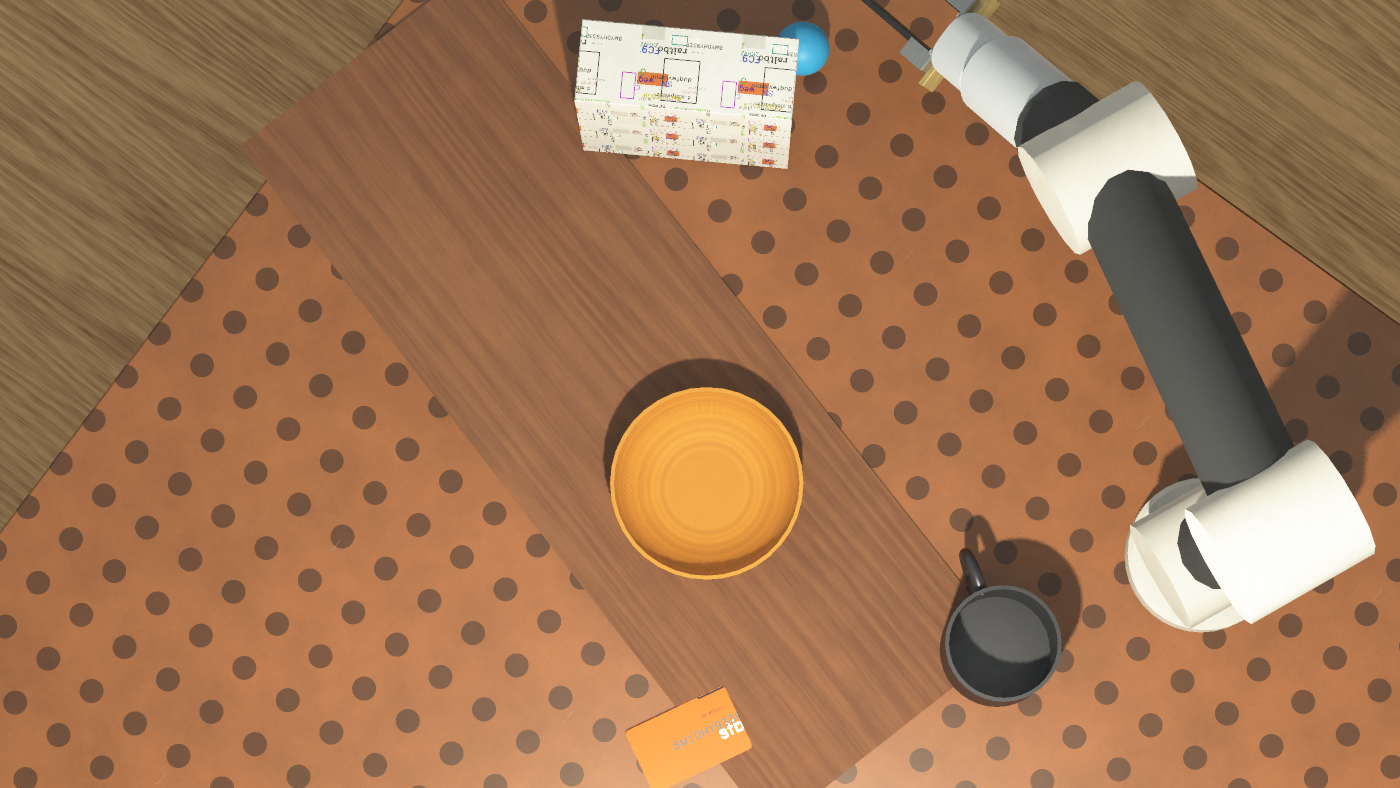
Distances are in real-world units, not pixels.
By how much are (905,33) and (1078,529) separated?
42.0 cm

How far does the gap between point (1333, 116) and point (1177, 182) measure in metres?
1.210

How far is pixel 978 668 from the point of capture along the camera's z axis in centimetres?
345.1

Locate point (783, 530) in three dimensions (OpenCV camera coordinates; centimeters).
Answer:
(6.5, 10.7, 343.4)

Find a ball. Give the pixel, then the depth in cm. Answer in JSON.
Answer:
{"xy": [809, 46], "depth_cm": 347.4}

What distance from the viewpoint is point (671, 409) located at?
3454 millimetres

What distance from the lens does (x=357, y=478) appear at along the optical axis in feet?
11.411

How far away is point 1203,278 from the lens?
3.125 metres

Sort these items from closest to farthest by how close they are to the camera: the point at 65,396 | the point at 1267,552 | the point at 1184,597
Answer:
the point at 1267,552
the point at 1184,597
the point at 65,396

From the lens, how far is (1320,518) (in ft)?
9.843

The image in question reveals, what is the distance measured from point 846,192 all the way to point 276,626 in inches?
22.35

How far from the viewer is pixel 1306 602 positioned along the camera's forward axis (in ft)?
11.361

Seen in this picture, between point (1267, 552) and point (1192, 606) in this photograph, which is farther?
point (1192, 606)

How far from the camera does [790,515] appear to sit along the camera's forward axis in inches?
135.28

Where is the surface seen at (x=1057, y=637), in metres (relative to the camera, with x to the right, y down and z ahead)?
(0.274, 0.187, 3.371)

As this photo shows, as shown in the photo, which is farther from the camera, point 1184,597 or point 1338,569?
point 1184,597

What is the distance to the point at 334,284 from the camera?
11.471 ft

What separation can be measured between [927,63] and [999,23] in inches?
40.81

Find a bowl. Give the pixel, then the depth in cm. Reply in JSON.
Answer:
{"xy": [706, 483], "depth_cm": 346.9}
